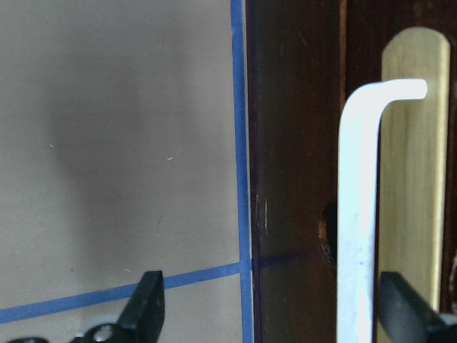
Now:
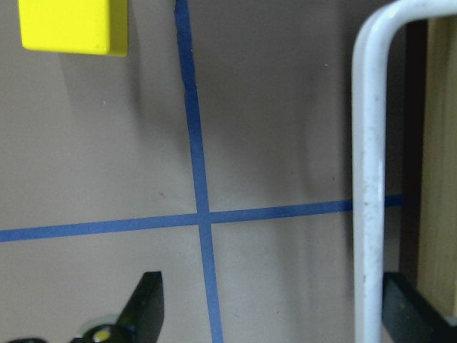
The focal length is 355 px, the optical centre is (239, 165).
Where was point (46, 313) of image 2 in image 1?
out of view
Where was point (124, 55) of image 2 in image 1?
out of view
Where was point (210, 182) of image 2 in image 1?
out of view
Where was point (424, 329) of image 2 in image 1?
on the gripper
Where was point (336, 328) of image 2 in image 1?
out of view
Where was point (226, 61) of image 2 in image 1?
out of view
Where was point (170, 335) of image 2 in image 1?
out of view
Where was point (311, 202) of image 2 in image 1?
[51, 298]
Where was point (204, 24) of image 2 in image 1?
out of view
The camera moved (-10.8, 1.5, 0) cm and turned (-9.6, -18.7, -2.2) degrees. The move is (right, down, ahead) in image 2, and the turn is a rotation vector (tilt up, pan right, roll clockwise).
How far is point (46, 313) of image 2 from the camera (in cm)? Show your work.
In image 1: out of view, so can't triangulate
Depth by eye: about 31.0 cm
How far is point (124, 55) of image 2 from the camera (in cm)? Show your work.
In image 1: out of view, so can't triangulate
Depth by eye: about 24.6 cm
